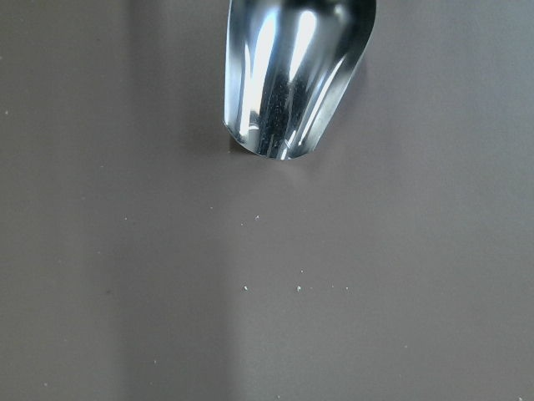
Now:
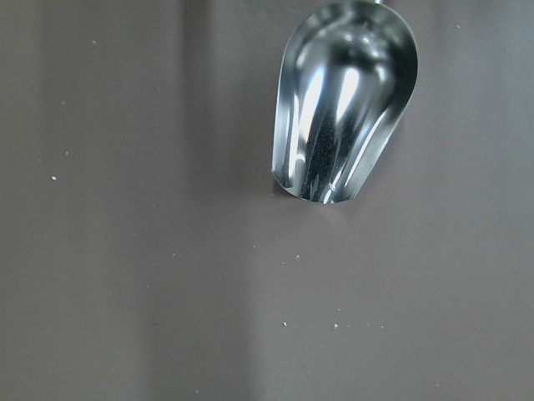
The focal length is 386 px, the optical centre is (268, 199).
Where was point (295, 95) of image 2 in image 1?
[247, 40]
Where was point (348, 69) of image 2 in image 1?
[303, 11]
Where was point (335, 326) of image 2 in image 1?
[298, 288]
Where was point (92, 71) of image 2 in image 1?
[30, 23]
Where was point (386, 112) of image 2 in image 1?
[345, 57]
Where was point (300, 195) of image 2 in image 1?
[258, 152]
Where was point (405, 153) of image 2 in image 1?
[368, 104]
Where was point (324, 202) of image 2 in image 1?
[282, 159]
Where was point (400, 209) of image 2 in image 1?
[364, 164]
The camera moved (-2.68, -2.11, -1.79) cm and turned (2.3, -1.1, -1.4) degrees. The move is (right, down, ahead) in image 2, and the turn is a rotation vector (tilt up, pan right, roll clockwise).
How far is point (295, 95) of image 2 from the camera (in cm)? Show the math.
In image 1: (247, 40)
Lens distortion: small
Without the rotation = (247, 40) rotated by (-2.3, 1.1, 1.4) degrees = (258, 58)
Disparity in x = 258 - 295 = -37 px
Pixels from centre = 258 - 268 = -10 px
Depth = (focal length * move right - pixels from centre * move ahead) / disparity = (386 * (-2.68) - (-10) * (-1.79)) / (-37) = (-1034.48 - 17.9) / (-37) = -1052.38 / (-37) = 28.4 cm
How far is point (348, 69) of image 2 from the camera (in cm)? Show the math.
In image 1: (303, 11)
Lens distortion: small
Without the rotation = (303, 11) rotated by (-2.3, 1.1, 1.4) degrees = (314, 30)
Disparity in y = 30 - 69 = -39 px
Pixels from centre = 30 - 199 = -169 px
Depth = (focal length * move down - pixels from centre * move ahead) / disparity = (386 * (-2.11) - (-169) * (-1.79)) / (-39) = (-814.46 - 302.51) / (-39) = -1116.97 / (-39) = 28.6 cm
